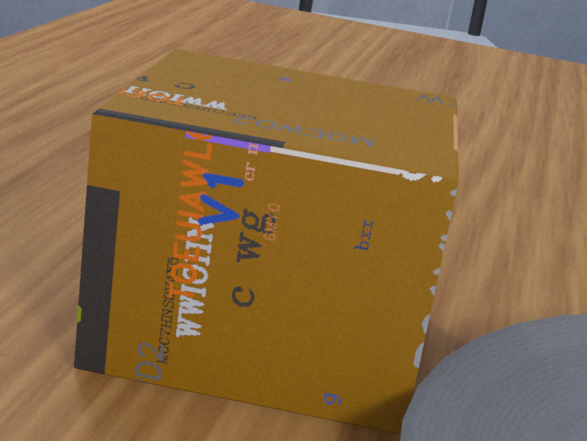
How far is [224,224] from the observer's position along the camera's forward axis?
0.300m

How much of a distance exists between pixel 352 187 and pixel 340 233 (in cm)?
1.4

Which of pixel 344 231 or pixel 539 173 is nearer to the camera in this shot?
pixel 344 231

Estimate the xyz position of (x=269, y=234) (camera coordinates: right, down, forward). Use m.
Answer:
(-0.007, 0.004, 0.299)

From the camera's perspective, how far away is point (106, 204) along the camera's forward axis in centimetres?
30.3

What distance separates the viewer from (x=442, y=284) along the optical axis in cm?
42.7

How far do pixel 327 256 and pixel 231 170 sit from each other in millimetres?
38

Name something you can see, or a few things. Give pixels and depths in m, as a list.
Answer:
- box (266, 236): 0.300 m

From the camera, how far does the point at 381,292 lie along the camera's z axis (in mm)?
301

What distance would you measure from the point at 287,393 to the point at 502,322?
0.394 feet

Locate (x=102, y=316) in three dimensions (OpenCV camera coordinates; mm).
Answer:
(-59, 30, 317)

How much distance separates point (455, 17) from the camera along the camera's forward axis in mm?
3568

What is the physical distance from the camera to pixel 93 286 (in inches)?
12.35

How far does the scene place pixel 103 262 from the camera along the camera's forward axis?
0.310m

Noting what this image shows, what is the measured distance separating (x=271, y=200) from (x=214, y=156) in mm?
21

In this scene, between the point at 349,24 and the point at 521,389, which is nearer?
the point at 521,389

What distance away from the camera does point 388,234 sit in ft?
0.965

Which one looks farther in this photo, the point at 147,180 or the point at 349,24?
the point at 349,24
